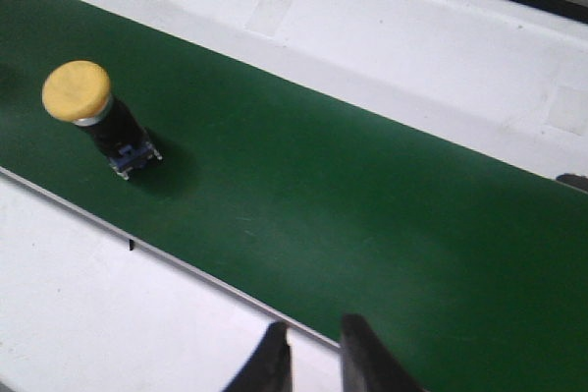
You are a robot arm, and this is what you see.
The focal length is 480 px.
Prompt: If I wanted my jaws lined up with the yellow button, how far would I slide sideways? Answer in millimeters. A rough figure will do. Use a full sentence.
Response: The TCP must translate sideways to align with the yellow button, by 133 millimetres left.

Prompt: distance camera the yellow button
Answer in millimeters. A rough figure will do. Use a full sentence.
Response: The yellow button has a depth from the camera of 267 millimetres.

